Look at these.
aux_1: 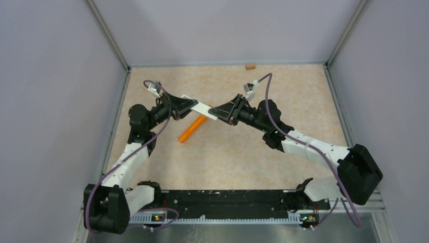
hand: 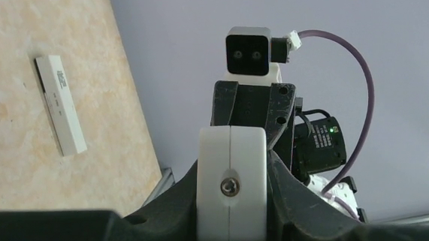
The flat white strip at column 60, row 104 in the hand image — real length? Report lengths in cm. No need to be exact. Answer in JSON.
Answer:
{"result_cm": 15}
